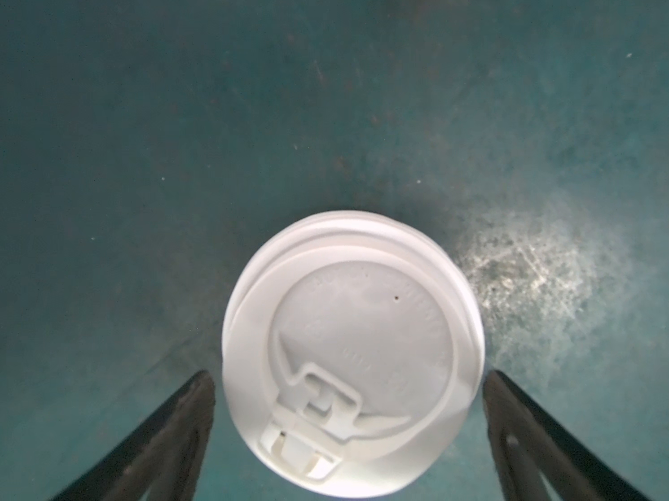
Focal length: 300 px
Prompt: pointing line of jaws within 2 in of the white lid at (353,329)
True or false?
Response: true

